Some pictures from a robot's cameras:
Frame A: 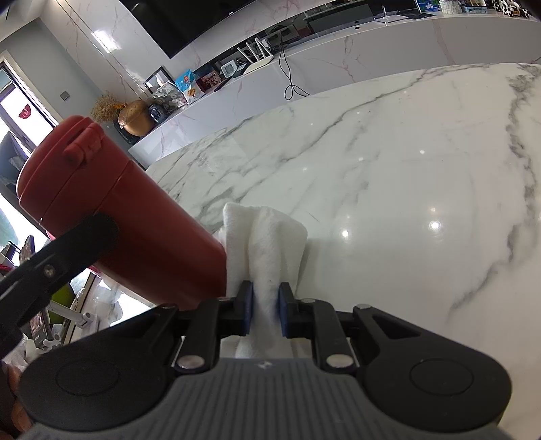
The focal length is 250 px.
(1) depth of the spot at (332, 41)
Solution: 1005 millimetres.
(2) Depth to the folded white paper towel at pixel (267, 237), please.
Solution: 146 millimetres.
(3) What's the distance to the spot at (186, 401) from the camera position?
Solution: 42 millimetres.
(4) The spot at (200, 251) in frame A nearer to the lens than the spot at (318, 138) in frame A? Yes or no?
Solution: Yes.
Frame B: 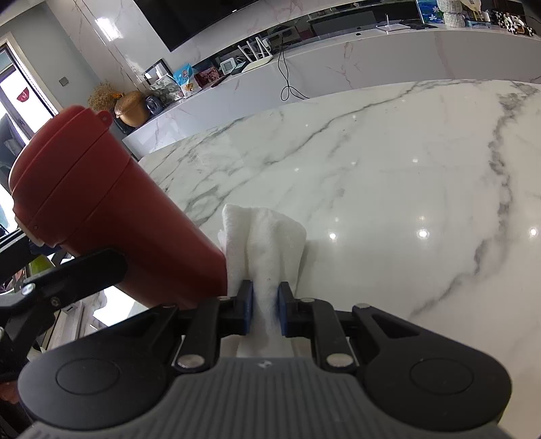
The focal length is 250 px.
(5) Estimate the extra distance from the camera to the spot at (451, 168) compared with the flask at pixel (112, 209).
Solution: 76 millimetres.
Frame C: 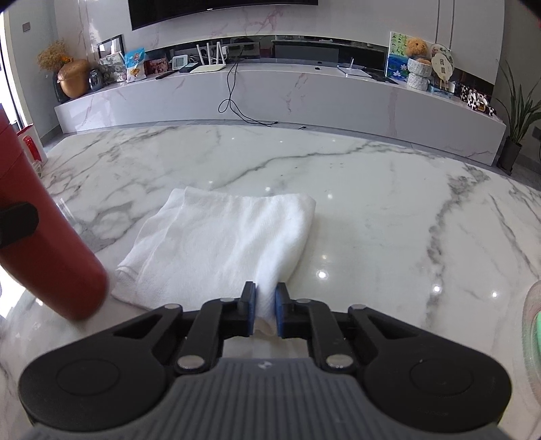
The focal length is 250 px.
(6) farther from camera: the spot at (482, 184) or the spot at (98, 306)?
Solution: The spot at (482, 184).
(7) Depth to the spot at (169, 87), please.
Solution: 1302 millimetres.
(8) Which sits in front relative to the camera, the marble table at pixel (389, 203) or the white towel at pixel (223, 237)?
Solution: The white towel.
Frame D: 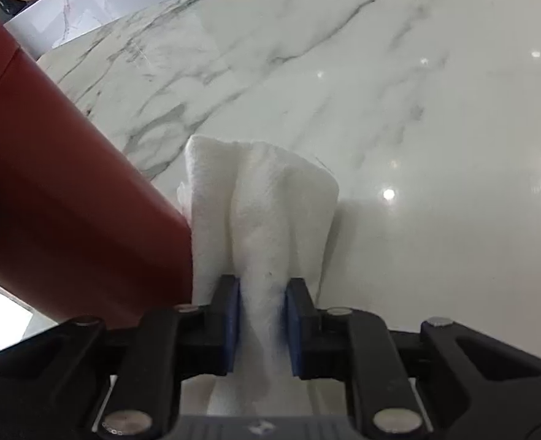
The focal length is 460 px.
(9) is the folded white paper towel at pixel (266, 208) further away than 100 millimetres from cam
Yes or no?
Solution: Yes.
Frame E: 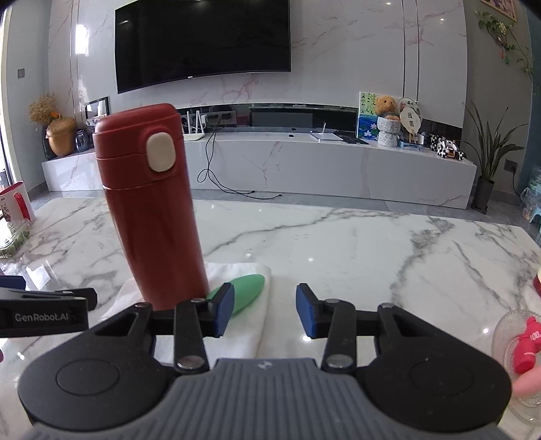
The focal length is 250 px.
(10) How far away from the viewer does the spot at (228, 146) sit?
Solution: 1368 millimetres.
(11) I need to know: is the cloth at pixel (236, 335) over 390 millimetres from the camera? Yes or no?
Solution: No.
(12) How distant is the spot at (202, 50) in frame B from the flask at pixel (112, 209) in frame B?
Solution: 1934 millimetres.
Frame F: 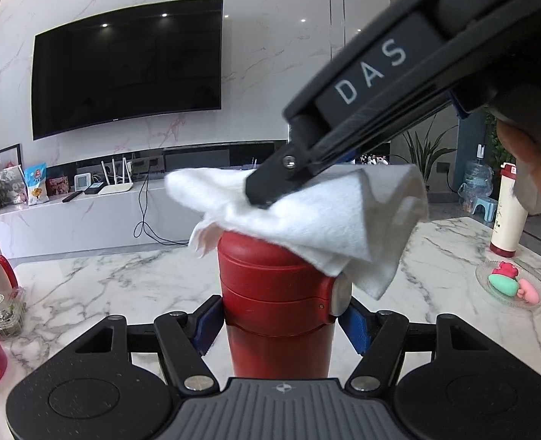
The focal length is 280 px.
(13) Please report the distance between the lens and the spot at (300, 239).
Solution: 107 millimetres.
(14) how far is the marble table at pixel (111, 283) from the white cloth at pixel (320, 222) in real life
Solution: 422 millimetres.
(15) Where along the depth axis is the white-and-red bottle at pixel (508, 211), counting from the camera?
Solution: 428 millimetres.
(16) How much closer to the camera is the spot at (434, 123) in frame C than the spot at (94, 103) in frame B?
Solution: 702 millimetres.
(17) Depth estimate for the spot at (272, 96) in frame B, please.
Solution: 1394 millimetres.
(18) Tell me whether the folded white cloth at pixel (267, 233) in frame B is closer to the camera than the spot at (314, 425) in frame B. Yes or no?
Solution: No.
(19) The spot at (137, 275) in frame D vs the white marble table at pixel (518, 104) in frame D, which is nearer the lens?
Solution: The spot at (137, 275) in frame D.
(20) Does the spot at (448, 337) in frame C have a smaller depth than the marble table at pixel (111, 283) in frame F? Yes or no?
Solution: Yes.
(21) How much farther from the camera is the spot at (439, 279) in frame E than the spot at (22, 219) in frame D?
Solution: 141 millimetres.
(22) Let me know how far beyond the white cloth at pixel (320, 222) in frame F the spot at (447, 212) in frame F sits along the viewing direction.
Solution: 1878 millimetres.
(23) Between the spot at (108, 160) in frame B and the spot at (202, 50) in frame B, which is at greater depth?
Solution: The spot at (202, 50) in frame B.
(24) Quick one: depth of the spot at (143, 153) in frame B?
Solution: 2257 millimetres.
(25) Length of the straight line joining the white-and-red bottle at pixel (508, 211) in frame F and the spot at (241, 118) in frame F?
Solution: 1500 millimetres.
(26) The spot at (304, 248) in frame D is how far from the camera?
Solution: 151 millimetres.
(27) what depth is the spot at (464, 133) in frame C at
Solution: 1046 millimetres.
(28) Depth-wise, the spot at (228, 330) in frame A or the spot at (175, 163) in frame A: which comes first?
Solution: The spot at (228, 330) in frame A.
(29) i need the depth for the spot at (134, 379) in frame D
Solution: 68 millimetres.
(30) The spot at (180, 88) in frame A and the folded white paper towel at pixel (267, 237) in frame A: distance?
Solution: 1953 millimetres.
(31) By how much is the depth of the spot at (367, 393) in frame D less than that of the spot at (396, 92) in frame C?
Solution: 979 millimetres.
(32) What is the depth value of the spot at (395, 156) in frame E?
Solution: 1240 millimetres.
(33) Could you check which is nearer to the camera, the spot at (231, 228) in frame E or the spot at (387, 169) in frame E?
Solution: The spot at (231, 228) in frame E.
